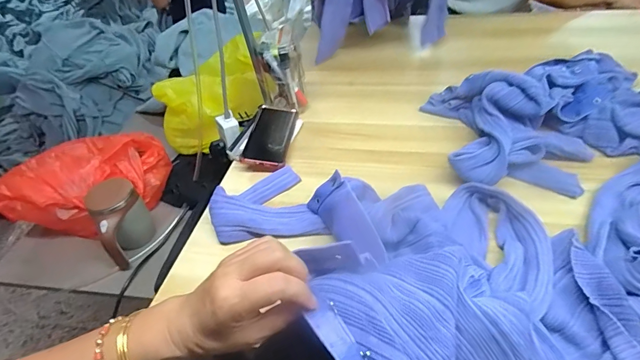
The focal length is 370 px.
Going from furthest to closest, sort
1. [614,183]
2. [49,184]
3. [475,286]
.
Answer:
[49,184]
[614,183]
[475,286]

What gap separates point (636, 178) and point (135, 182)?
91.2cm

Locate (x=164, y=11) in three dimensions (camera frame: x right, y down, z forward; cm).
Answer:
(-88.4, -95.9, 209.3)

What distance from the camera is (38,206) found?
0.753 metres

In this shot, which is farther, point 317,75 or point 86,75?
point 86,75

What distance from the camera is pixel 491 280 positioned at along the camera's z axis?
0.417m

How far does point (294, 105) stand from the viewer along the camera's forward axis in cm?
73.9

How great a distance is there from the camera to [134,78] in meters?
1.854

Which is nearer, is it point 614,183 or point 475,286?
point 475,286

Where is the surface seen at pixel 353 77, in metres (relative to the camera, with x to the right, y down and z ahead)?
(0.078, -0.240, 0.865)

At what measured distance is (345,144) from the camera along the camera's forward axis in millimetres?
682

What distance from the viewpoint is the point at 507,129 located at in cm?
60.2

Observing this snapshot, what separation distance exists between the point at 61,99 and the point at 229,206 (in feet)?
5.369

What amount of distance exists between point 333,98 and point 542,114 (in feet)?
1.311

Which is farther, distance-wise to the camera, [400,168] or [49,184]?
[49,184]

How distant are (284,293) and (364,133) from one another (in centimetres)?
47.9

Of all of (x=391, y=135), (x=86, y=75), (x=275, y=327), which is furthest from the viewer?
(x=86, y=75)

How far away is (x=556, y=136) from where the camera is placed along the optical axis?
59.5 cm

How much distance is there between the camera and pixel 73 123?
1793 millimetres

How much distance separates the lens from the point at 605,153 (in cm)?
58.5

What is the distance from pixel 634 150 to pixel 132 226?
902mm

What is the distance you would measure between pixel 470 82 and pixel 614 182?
273 millimetres

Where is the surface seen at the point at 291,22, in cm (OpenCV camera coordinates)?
(-17.9, -98.6, 230.7)
